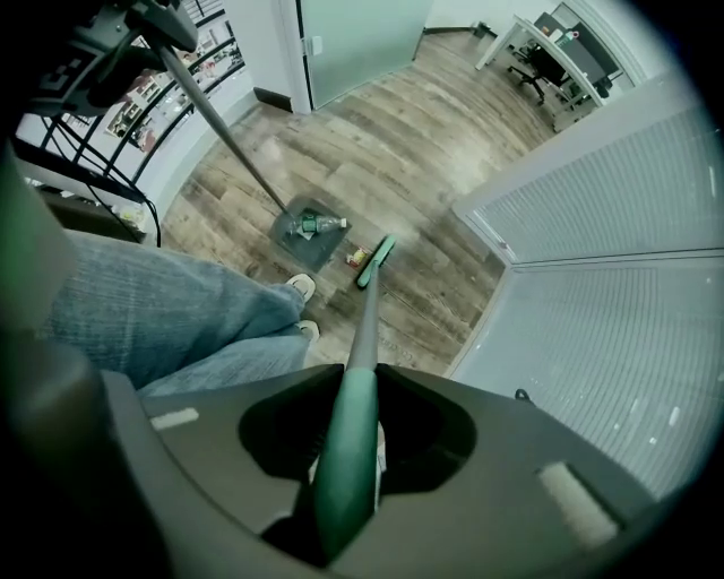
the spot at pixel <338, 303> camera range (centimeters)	72.9
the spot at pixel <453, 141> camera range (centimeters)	78.6
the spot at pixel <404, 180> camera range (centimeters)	75.4
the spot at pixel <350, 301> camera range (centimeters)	73.4
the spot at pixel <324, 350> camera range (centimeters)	72.5
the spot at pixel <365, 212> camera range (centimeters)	73.6
